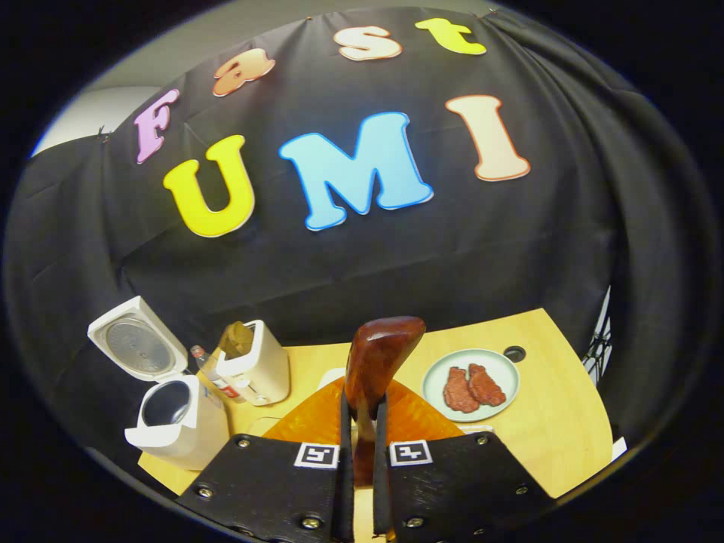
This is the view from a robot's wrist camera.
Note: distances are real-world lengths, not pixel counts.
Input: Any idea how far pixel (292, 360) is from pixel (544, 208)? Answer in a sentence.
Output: The Euclidean distance from pixel (292, 360) to pixel (544, 208) measures 87.8 centimeters.
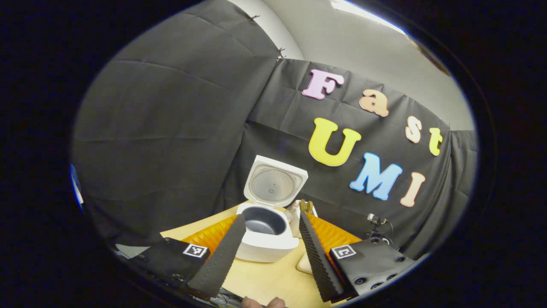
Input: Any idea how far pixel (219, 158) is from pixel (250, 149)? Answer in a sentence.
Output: The Euclidean distance from pixel (219, 158) to pixel (250, 149) measures 26.9 centimeters.
